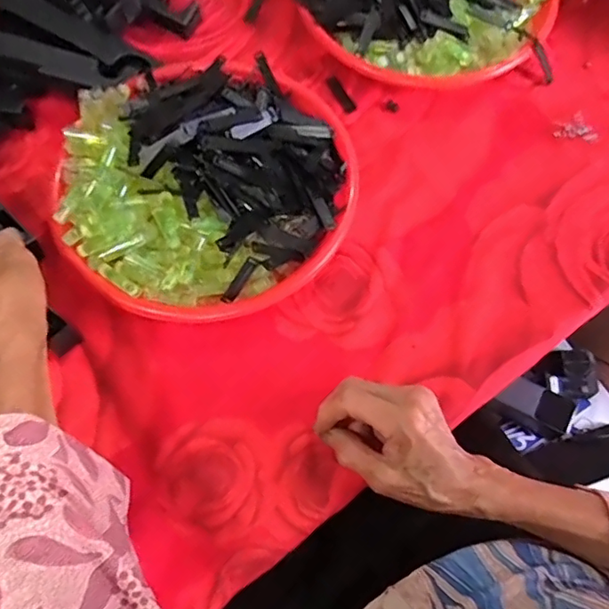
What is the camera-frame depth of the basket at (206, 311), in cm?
46.4
